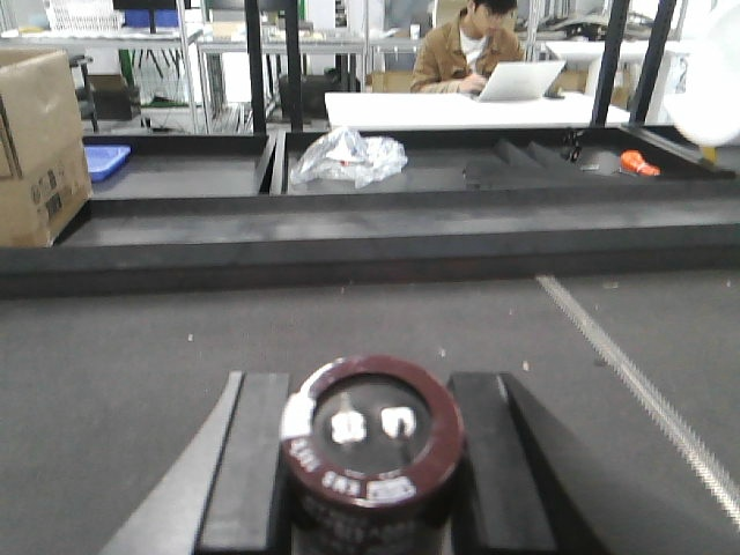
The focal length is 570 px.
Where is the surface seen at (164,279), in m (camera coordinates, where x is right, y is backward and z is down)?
(-0.284, -0.787, 0.028)

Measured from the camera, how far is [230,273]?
793mm

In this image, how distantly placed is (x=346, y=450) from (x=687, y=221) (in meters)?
1.086

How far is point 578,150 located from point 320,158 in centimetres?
83.7

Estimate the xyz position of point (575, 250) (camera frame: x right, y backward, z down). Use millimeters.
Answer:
(294, -831, -13)

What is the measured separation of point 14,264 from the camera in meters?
0.751

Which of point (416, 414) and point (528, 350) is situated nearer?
point (416, 414)

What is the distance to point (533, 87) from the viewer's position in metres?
2.289

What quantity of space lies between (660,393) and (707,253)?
34.0 cm

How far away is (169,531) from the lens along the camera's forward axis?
7.9cm

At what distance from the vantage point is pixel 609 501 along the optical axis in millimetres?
81

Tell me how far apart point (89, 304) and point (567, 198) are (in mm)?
833

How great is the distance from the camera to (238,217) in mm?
1026

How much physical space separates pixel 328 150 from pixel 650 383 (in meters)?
1.094

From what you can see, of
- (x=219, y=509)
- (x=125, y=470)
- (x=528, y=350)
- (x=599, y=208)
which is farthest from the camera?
(x=599, y=208)

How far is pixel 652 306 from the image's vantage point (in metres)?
0.772

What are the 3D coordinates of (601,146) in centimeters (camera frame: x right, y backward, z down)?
(75.9, -190.1, -37.3)

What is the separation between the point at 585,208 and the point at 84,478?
0.907 metres

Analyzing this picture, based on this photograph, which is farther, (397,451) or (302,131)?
(302,131)

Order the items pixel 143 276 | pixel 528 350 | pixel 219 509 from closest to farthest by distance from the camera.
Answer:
pixel 219 509
pixel 528 350
pixel 143 276

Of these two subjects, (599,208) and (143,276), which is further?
(599,208)

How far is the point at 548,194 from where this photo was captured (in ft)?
3.558

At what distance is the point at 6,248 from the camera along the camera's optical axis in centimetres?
74.1
